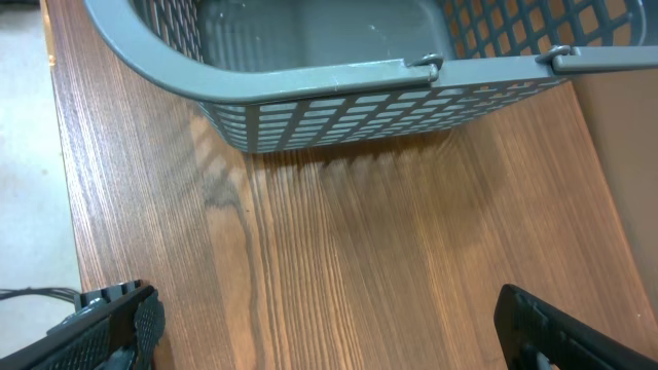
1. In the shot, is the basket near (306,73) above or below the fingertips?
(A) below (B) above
B
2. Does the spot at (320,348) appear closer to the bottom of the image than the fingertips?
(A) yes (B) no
A
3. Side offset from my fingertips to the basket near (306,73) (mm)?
11 millimetres to the left
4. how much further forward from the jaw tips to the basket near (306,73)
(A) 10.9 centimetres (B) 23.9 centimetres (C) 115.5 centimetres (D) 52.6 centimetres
A
